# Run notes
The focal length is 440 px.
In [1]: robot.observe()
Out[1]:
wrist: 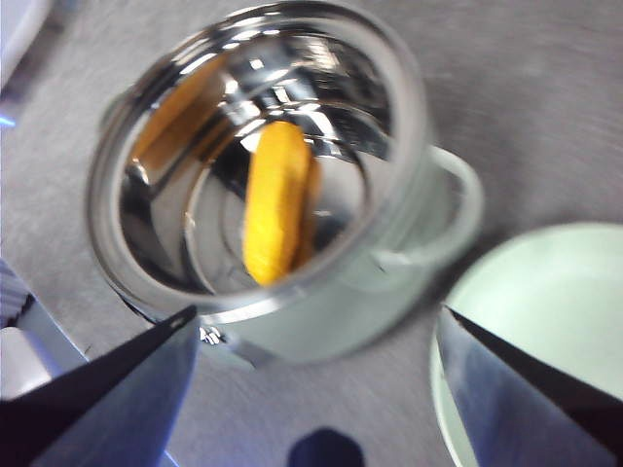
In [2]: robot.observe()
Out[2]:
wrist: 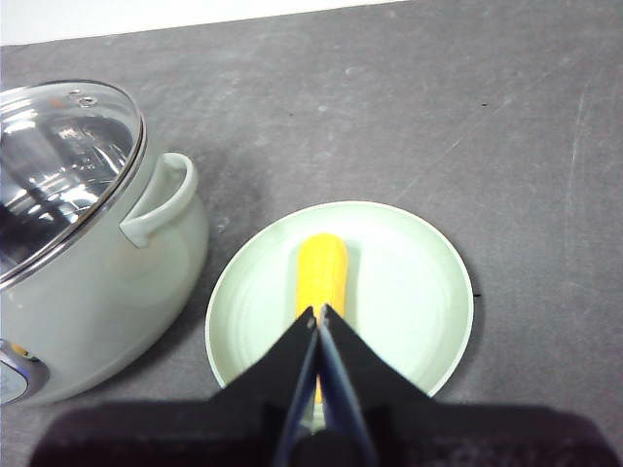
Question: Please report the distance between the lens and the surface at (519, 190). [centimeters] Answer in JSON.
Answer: {"estimate_cm": 39.4}

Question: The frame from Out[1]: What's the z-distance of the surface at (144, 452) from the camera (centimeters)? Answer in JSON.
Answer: {"estimate_cm": 9.4}

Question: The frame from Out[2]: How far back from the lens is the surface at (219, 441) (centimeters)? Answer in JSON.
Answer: {"estimate_cm": 5.2}

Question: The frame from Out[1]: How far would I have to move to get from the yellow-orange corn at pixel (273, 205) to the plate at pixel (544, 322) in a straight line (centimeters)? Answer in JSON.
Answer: {"estimate_cm": 20.3}

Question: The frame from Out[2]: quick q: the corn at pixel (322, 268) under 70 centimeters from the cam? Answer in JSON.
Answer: {"estimate": true}

